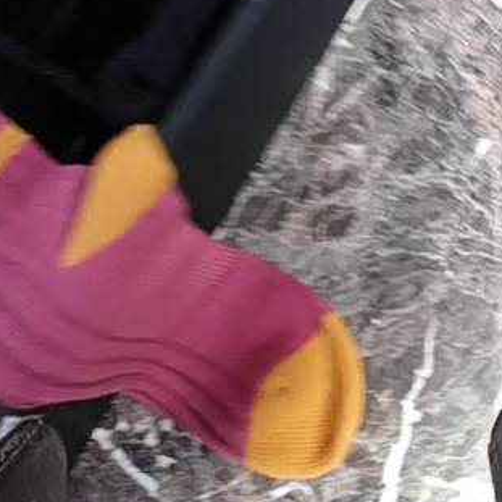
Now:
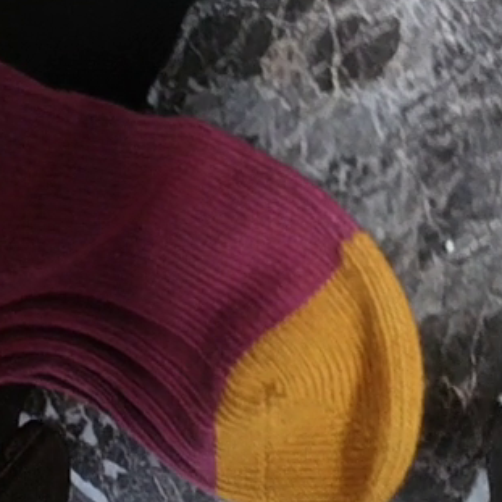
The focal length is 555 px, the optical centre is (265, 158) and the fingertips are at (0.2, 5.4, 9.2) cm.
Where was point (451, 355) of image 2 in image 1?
[375, 378]
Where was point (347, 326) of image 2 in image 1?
[324, 358]
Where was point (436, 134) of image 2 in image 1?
[372, 266]
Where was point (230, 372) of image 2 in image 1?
[260, 381]
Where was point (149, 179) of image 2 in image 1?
[217, 281]
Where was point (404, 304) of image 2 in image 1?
[354, 348]
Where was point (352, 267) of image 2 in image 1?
[328, 328]
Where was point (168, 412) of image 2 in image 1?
[217, 408]
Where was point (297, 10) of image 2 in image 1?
[304, 198]
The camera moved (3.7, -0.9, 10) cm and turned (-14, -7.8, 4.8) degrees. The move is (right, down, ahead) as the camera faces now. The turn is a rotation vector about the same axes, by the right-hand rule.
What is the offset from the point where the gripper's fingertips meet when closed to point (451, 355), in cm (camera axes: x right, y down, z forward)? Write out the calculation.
In image 1: (375, 378)
Lens distortion: too large to triangulate
Depth ≈ 9.9 cm
Right of the camera ≈ 3.6 cm
Down from the camera ≈ 3.8 cm
Offset = (right, down, depth) − fingertips = (3.6, 3.8, 9.9) − (0.2, 5.4, 9.2) = (3.4, -1.6, 0.7) cm
If I closed now, would that point be between the fingertips? maybe
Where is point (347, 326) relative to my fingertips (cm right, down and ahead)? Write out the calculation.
In image 1: (324, 358)
Lens distortion: too large to triangulate
Depth ≈ 9.8 cm
Right of the camera = (x − centre x) × depth ÷ focal length = (347 − 265) × 9.8 ÷ 555 = 1.4 cm
Down from the camera = (y − centre y) × depth ÷ focal length = (326 − 158) × 9.8 ÷ 555 = 3.0 cm
Offset = (right, down, depth) − fingertips = (1.4, 3.0, 9.8) − (0.2, 5.4, 9.2) = (1.2, -2.4, 0.6) cm
If I closed now, would that point be between the fingertips? no
